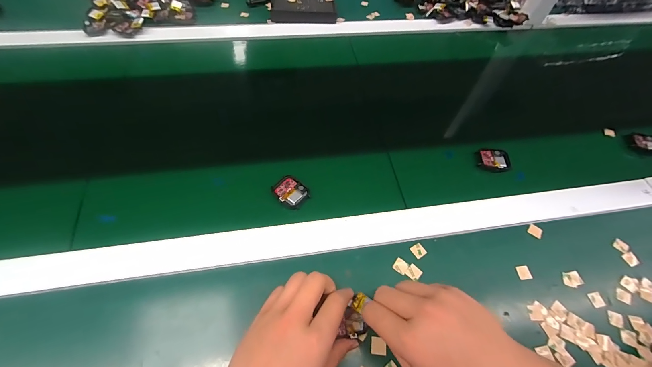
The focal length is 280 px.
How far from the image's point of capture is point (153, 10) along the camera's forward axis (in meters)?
0.542

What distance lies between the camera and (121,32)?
514 millimetres

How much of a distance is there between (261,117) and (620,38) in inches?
38.94

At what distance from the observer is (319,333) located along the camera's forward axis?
0.731ft

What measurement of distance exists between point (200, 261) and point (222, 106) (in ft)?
1.464

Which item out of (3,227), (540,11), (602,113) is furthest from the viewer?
(602,113)

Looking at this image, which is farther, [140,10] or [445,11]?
[445,11]

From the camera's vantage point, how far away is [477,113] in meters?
0.834

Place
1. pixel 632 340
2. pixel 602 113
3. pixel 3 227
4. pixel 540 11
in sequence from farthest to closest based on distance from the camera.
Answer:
pixel 602 113
pixel 540 11
pixel 3 227
pixel 632 340

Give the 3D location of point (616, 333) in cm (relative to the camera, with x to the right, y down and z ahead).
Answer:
(32.1, 16.5, 30.6)

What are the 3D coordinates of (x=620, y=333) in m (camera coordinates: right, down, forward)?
(0.325, 0.165, 0.306)

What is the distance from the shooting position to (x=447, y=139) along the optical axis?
0.973 m

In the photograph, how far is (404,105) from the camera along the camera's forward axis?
1.002 metres

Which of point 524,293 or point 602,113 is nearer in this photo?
point 524,293

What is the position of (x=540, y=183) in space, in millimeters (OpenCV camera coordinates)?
(491, 0, 635)

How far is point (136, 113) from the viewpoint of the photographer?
549 millimetres

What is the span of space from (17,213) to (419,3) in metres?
0.920

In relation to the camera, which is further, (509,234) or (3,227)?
(3,227)

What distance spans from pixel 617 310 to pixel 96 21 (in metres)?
0.906

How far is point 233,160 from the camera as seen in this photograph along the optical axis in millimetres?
705

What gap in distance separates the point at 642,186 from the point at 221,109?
0.788m

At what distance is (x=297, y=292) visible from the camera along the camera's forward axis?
250mm

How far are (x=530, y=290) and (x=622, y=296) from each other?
0.111 metres
